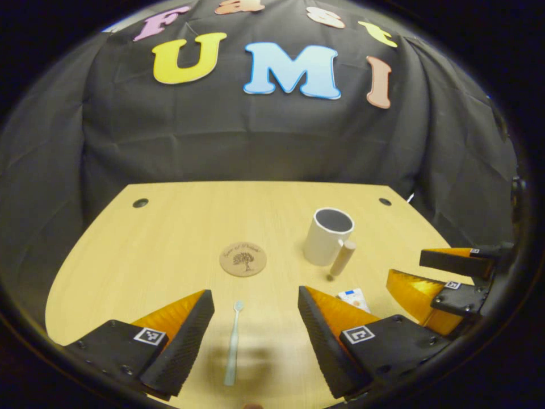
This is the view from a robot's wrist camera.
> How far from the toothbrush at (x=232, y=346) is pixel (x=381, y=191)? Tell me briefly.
As the crow flies, pixel (x=381, y=191) to the toothbrush at (x=232, y=346) is 83.3 centimetres.
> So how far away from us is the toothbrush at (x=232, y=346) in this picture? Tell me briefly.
In camera coordinates, the toothbrush at (x=232, y=346) has a depth of 17.7 centimetres.
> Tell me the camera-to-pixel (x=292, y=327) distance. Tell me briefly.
The range from the camera to pixel (x=292, y=327) is 22.4 centimetres.
